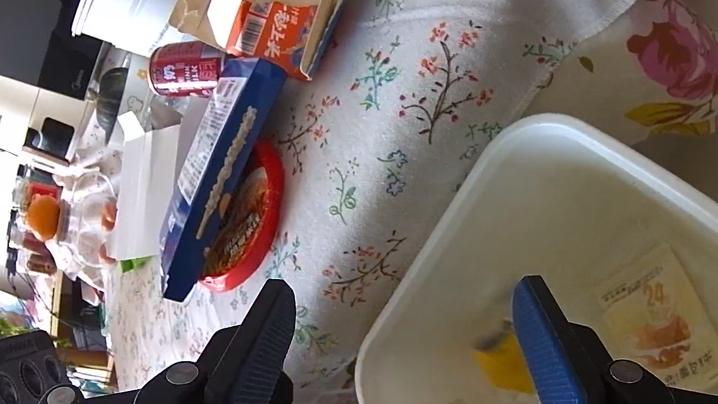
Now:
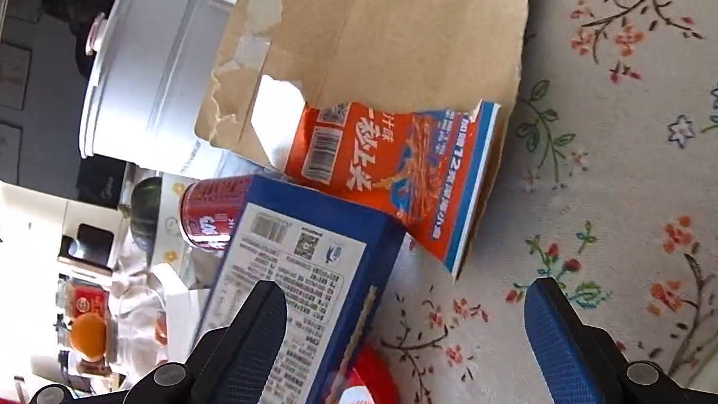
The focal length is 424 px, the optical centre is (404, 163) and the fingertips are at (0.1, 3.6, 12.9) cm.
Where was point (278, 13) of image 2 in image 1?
out of view
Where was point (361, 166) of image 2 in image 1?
[274, 41]
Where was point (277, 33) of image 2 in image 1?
out of view
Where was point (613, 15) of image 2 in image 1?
out of view
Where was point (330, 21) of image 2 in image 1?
out of view
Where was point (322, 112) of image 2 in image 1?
[253, 5]
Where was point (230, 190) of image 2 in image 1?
[189, 47]
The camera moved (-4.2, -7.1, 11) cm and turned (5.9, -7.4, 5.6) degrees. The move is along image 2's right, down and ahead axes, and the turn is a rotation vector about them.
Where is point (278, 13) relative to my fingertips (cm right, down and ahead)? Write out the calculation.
Same point in image 1: out of view, so can't triangulate
Estimated depth ≈ 24.5 cm
Right of the camera ≈ -7.9 cm
Down from the camera ≈ -9.3 cm
From the fingertips = (right, down, depth) - fingertips = (-7.9, -9.3, 24.5) - (0.1, 3.6, 12.9) = (-8.0, -12.9, 11.6) cm
If I closed now, would that point be between the fingertips? no
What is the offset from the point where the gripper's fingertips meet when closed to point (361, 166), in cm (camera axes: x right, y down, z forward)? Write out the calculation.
Same point in image 1: (274, 41)
Lens distortion: too large to triangulate
Estimated depth ≈ 21.7 cm
Right of the camera = (x - centre x) · depth / focal length = (361 - 404) · 21.7 / 424 = -2.2 cm
Down from the camera = (y - centre y) · depth / focal length = (166 - 163) · 21.7 / 424 = 0.2 cm
From the fingertips = (right, down, depth) - fingertips = (-2.2, 0.2, 21.7) - (0.1, 3.6, 12.9) = (-2.3, -3.4, 8.8) cm
If I closed now, would that point be between the fingertips? no
